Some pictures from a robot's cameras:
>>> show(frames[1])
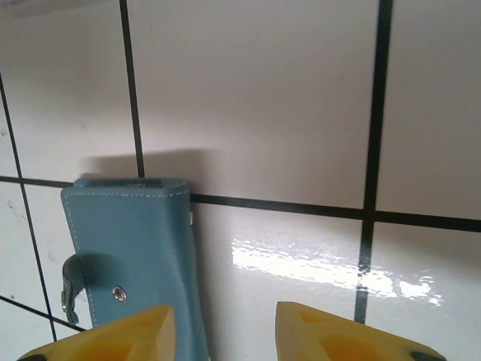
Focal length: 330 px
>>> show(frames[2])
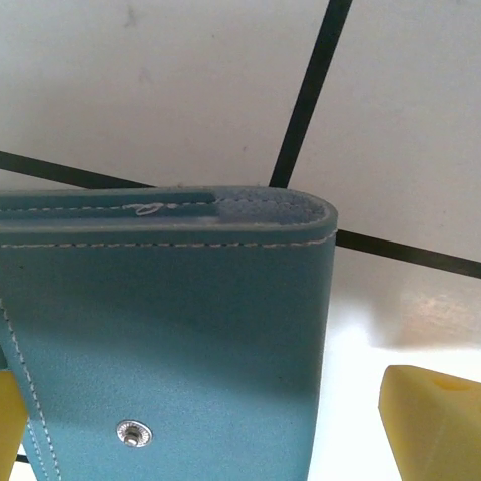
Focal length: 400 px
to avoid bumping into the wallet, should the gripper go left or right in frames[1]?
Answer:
right
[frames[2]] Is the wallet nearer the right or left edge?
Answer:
left
